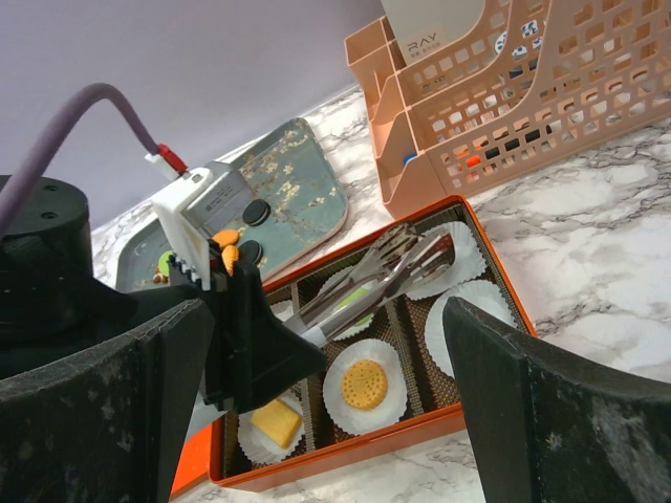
[request] Measured only along the gripper's pointing direction, how far away from the fingertips is the tray near (x=327, y=447)? (in cm)
[reply] 1.7
